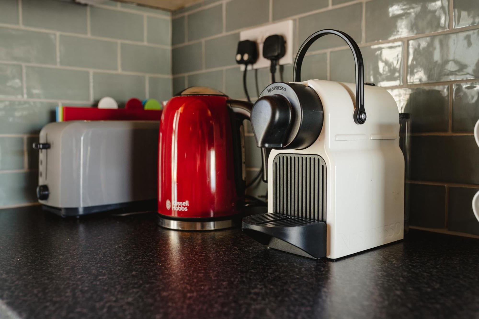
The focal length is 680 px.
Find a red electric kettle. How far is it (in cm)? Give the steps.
Position in the image: (201, 160)
Opposite edges: (196, 229), (207, 87)
Apparent span = sqrt((207 - 196)^2 + (229 - 87)^2) = 142 px
Real span ≈ 23.4 cm
Depth = focal length * real span / apparent span = 680 * 23.4 / 142 = 112.1 cm
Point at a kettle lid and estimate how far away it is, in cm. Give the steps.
Position in the image: (200, 91)
Opposite edges: (176, 93), (225, 94)
Apparent span = sqrt((225 - 176)^2 + (94 - 93)^2) = 49 px
Real span ≈ 8.2 cm
Depth = focal length * real span / apparent span = 680 * 8.2 / 49 = 113.8 cm
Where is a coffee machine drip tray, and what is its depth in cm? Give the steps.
Position in the image: (288, 233)
Opposite edges: (242, 222), (325, 242)
Apparent span = sqrt((325 - 242)^2 + (242 - 222)^2) = 85 px
Real span ≈ 11.7 cm
Depth = focal length * real span / apparent span = 680 * 11.7 / 85 = 93.6 cm
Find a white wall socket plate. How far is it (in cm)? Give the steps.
Position in the image: (264, 34)
Opposite edges: (241, 65), (292, 34)
Apparent span = sqrt((292 - 241)^2 + (65 - 34)^2) = 60 px
Real span ≈ 11.8 cm
Depth = focal length * real span / apparent span = 680 * 11.8 / 60 = 133.7 cm
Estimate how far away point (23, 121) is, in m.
1.366
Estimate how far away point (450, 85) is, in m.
1.068
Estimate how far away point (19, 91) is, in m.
1.358
